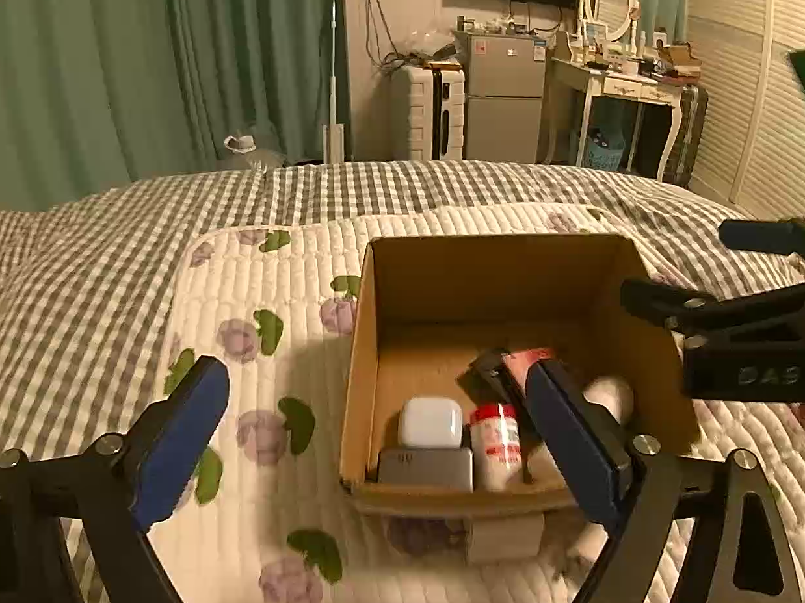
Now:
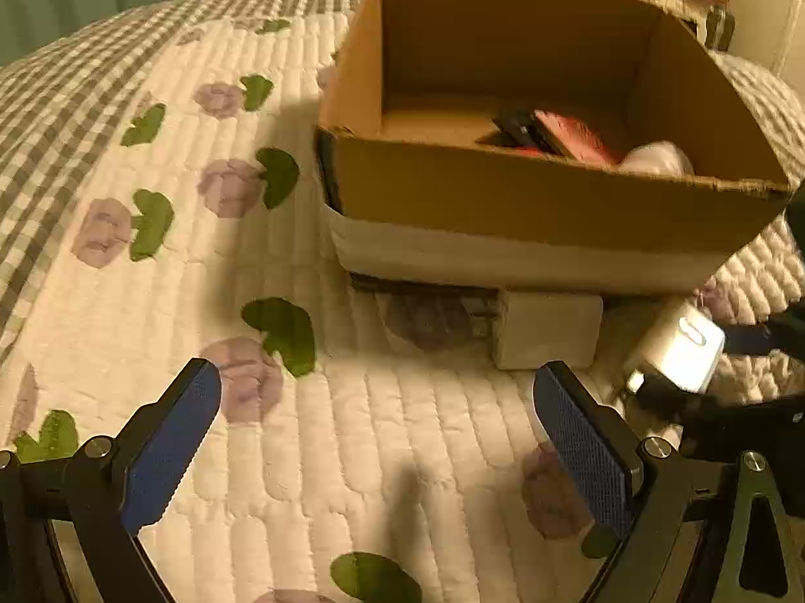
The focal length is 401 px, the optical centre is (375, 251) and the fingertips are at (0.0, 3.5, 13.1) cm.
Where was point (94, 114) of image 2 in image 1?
[133, 358]
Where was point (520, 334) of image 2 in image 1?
[482, 546]
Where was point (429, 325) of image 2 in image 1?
[418, 539]
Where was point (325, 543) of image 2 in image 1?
out of view
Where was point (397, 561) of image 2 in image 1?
out of view
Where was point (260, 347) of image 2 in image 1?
[303, 563]
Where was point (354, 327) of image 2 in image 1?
[366, 547]
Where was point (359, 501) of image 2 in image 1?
out of view
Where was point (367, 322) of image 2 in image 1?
[375, 541]
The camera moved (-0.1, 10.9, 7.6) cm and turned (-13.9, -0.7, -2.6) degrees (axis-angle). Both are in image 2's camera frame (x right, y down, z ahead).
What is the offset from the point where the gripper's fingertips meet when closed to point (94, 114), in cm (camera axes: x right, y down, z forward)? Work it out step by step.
Match in image 1: (133, 358)
Lens distortion: too large to triangulate
Estimated depth ≈ 22.2 cm
Right of the camera ≈ -20.1 cm
Down from the camera ≈ -9.9 cm
Offset = (right, down, depth) − fingertips = (-20.1, -9.9, 22.2) − (0.0, 3.5, 13.1) = (-20.1, -13.4, 9.1) cm
Between the fingers? no
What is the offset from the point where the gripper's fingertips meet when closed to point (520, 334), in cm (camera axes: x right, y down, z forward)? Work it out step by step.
Match in image 1: (482, 546)
Lens distortion: too large to triangulate
Estimated depth ≈ 18.1 cm
Right of the camera ≈ 6.9 cm
Down from the camera ≈ 4.0 cm
Offset = (right, down, depth) − fingertips = (6.9, 4.0, 18.1) − (0.0, 3.5, 13.1) = (6.9, 0.5, 5.0) cm
Between the fingers? no
